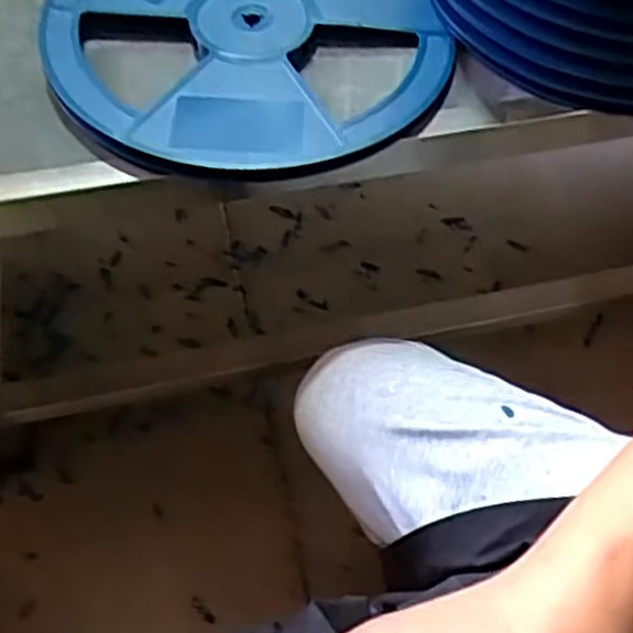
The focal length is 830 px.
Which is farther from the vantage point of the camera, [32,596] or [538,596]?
[32,596]

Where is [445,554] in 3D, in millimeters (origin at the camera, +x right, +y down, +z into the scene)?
(79, 145, 507)

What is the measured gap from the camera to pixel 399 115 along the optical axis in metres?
0.589

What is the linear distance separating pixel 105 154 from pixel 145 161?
0.106 ft

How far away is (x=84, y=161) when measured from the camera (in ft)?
1.965

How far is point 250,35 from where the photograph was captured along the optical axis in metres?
0.651

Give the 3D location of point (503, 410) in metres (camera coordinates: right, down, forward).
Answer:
(0.129, 0.064, 0.565)

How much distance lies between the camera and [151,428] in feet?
3.167

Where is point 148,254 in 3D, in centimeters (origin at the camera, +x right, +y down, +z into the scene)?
(-21.6, -8.0, 108.6)

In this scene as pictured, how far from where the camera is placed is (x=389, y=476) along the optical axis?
1.901 feet

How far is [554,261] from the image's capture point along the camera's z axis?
3.517 ft

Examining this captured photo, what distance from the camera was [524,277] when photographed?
1.076m

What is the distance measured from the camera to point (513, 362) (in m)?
1.004

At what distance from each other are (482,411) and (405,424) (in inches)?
2.17

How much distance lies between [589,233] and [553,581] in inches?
36.72

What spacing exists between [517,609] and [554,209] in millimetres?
920

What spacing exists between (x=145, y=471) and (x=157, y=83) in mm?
449

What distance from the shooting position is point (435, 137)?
614 mm

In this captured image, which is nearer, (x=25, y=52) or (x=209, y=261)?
(x=25, y=52)

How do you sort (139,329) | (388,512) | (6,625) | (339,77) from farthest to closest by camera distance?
(139,329), (6,625), (339,77), (388,512)

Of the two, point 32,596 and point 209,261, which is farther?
point 209,261

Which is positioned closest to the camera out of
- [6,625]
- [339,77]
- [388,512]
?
[388,512]

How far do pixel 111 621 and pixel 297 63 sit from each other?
1.910 ft
